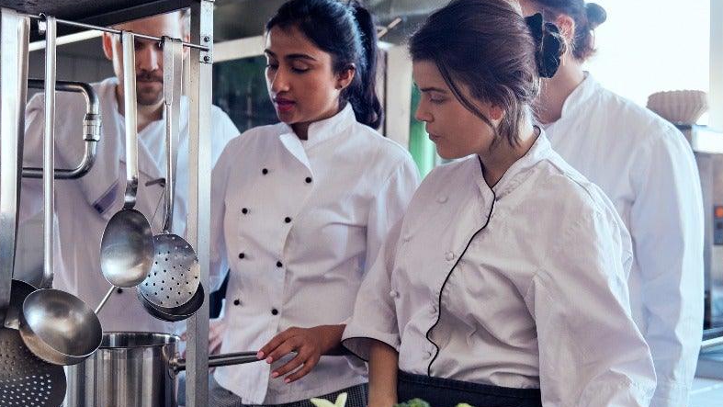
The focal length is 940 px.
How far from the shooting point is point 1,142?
43.7 inches

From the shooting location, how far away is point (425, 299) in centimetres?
148

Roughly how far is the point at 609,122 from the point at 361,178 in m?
0.54

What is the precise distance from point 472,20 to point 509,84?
4.4 inches

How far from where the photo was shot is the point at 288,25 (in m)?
1.96

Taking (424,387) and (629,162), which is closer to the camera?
(424,387)

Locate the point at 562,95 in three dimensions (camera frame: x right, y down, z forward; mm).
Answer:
(453, -244, 2154)

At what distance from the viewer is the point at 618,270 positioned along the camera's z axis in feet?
4.43

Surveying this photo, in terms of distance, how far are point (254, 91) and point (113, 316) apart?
6.00 ft

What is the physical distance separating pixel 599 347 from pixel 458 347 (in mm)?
226

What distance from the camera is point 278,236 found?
6.46 feet

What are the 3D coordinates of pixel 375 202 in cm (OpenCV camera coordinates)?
(3, 0, 198)

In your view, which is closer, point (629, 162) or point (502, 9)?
point (502, 9)

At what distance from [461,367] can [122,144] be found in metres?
1.13

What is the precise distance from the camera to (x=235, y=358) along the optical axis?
4.69 feet

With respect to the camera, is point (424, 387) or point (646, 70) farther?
point (646, 70)

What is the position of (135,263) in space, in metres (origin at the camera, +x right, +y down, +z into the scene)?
(-0.32, 0.08, 1.30)

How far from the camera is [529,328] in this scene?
1.39 metres

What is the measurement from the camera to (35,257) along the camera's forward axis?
5.99 meters

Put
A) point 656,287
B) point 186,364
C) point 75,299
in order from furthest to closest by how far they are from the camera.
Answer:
point 656,287
point 186,364
point 75,299

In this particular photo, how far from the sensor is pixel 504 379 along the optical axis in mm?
1388

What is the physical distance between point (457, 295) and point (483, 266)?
2.4 inches

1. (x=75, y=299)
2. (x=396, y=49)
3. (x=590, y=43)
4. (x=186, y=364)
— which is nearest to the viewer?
(x=75, y=299)
